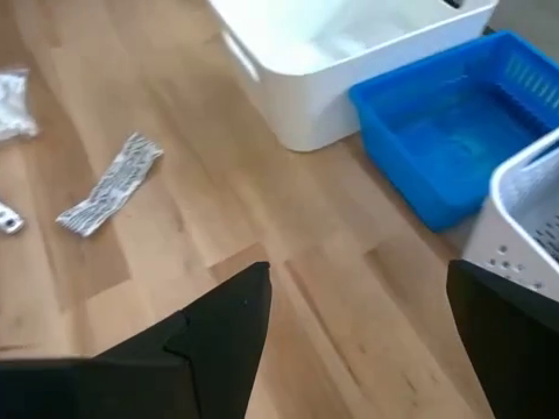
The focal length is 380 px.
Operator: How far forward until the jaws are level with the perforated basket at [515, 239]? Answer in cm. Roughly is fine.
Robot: 6 cm more.
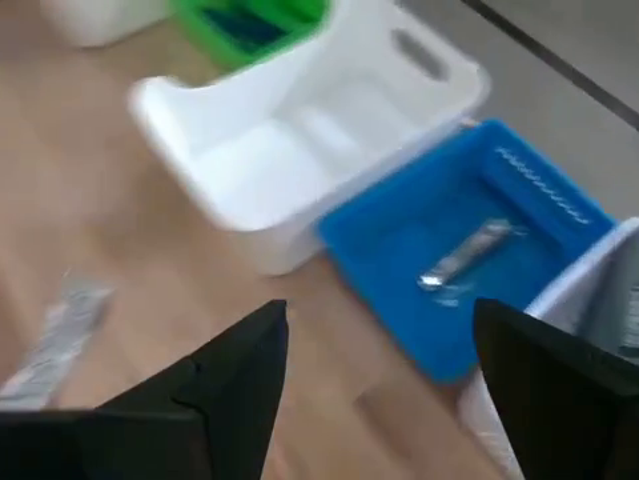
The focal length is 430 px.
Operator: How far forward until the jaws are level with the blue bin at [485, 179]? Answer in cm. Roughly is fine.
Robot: 22 cm more.
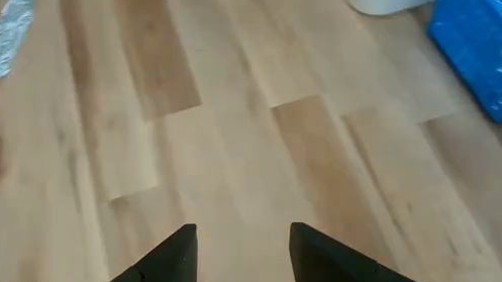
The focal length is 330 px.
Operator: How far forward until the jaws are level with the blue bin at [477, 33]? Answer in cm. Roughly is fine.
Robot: 12 cm more.
